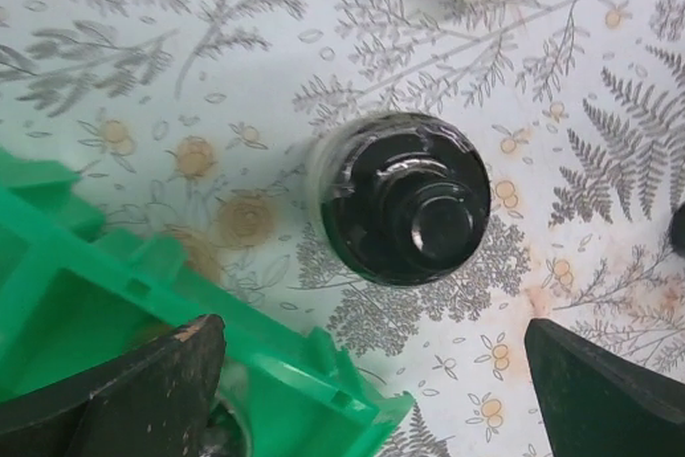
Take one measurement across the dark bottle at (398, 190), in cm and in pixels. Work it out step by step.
True size ~ 5.5 cm
Opposite edges: (398, 113), (398, 285)
Size in the image = 285 - 113 = 172 px
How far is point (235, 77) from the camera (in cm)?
25.1
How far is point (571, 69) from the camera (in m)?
0.280
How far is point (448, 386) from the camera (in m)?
0.308
